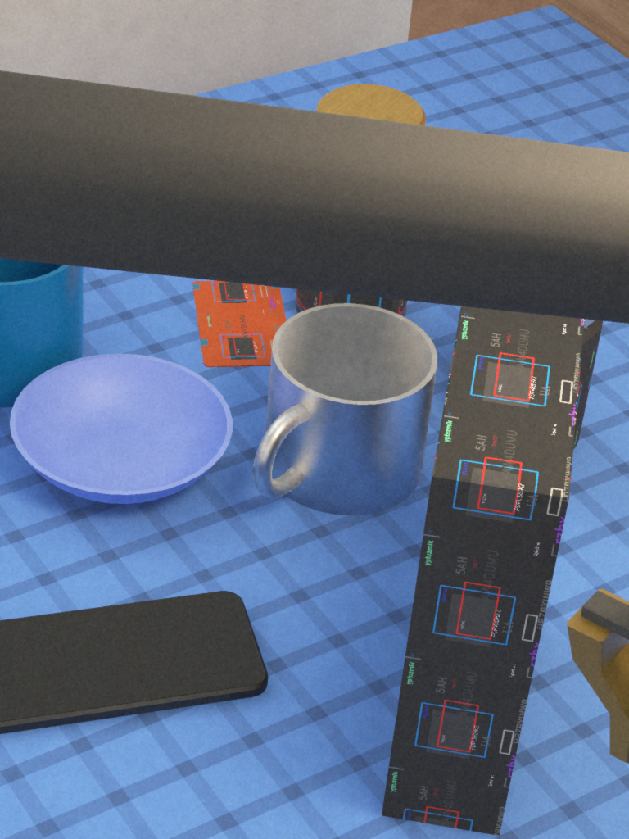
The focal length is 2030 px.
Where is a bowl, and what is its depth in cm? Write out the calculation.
Location: (121, 427)
Endpoints: (11, 428), (232, 428)
Size in pixels = 232 - 11 = 221 px
Physical size ≈ 11.9 cm
Depth = focal length × physical size / size in pixels = 2030 × 11.9 / 221 = 109.3 cm
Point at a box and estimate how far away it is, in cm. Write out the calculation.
Location: (485, 566)
Endpoints: (420, 557), (552, 579)
Size in pixels = √((552 - 420)² + (579 - 557)²) = 134 px
Physical size ≈ 5.5 cm
Depth = focal length × physical size / size in pixels = 2030 × 5.5 / 134 = 83.3 cm
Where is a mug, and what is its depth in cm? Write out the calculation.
Location: (341, 434)
Endpoints: (330, 512), (363, 304)
Size in pixels = √((363 - 330)² + (512 - 304)²) = 211 px
Physical size ≈ 11.7 cm
Depth = focal length × physical size / size in pixels = 2030 × 11.7 / 211 = 112.6 cm
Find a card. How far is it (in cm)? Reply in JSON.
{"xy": [237, 322], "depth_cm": 123.1}
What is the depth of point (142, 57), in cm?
165.4
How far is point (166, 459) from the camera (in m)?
1.12
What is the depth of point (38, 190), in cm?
55.0
